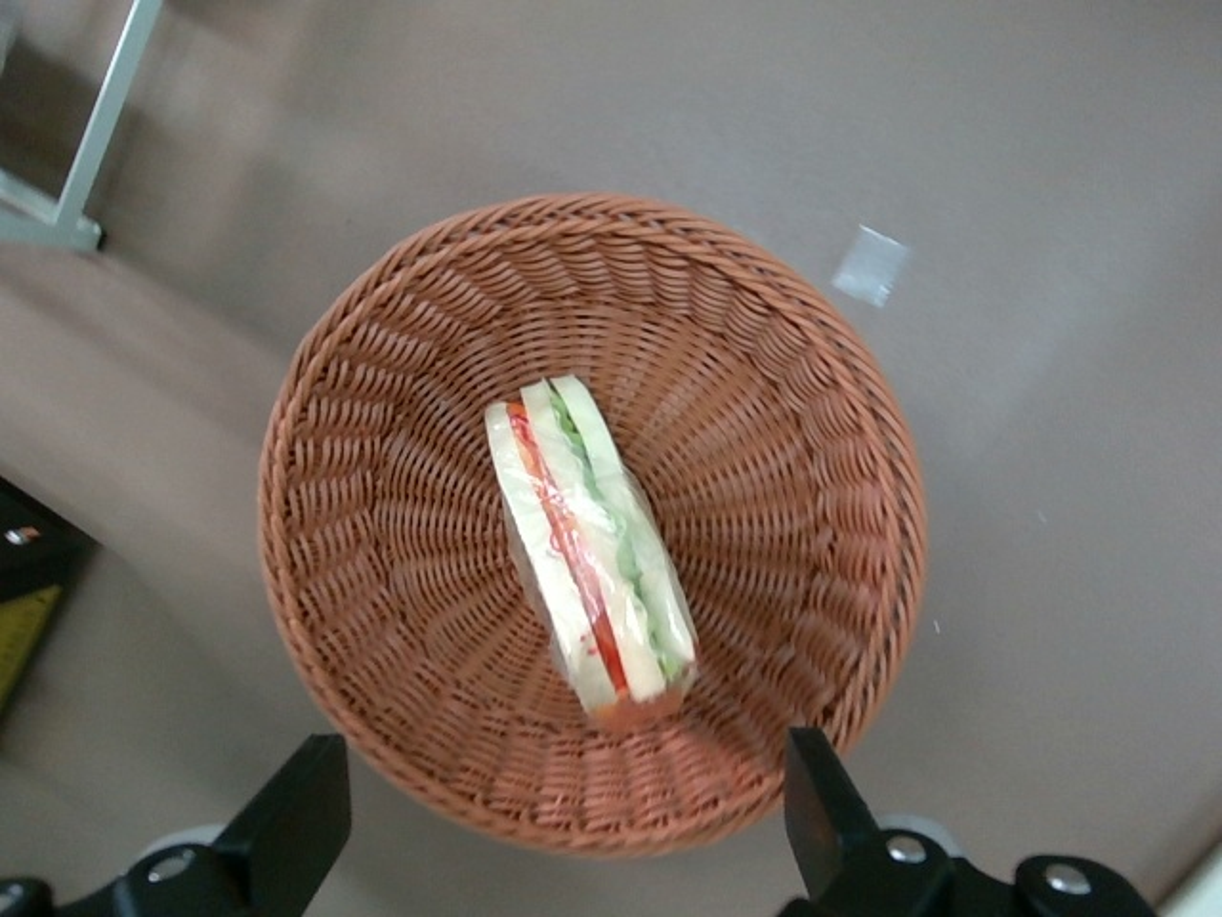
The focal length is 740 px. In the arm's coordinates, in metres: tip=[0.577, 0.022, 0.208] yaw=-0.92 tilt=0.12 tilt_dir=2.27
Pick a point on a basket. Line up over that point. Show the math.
Basket: pixel (382, 574)
Spot straight below the gripper: (620, 558)
Error right in the picture ≈ -0.134 m
Error up in the picture ≈ -0.037 m
Picture right, in the arm's axes = (cos(yaw), sin(yaw)) = (cos(-0.92), sin(-0.92)) = (0.606, -0.796)
Picture up, in the arm's axes = (-sin(yaw), cos(yaw)) = (0.796, 0.606)
Move = error right * picture right + error up * picture up = -0.134 * (0.606, -0.796) + (-0.037) * (0.796, 0.606) = (-0.111, 0.084) m
Goal = tip + move = (0.577, 0.022) + (-0.111, 0.084) = (0.466, 0.106) m
Distance to move = sqrt((-0.111)^2 + 0.084^2) = 0.139 m
Lined up before moving (within 0.02 m)? 0.139 >= 0.02, so no
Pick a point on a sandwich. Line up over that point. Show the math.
Sandwich: pixel (583, 554)
Spot straight below the gripper: (620, 558)
Error right in the picture ≈ -0.015 m
Error up in the picture ≈ 0.000 m
Picture right, in the arm's axes = (cos(yaw), sin(yaw)) = (cos(-0.92), sin(-0.92)) = (0.606, -0.796)
Picture up, in the arm's axes = (-sin(yaw), cos(yaw)) = (0.796, 0.606)
Move = error right * picture right + error up * picture up = -0.015 * (0.606, -0.796) + 0.000 * (0.796, 0.606) = (-0.009, 0.012) m
Goal = tip + move = (0.577, 0.022) + (-0.009, 0.012) = (0.568, 0.034) m
Distance to move = sqrt((-0.009)^2 + 0.012^2) = 0.015 m
Lined up before moving (within 0.02 m)? 0.015 < 0.02, so yes
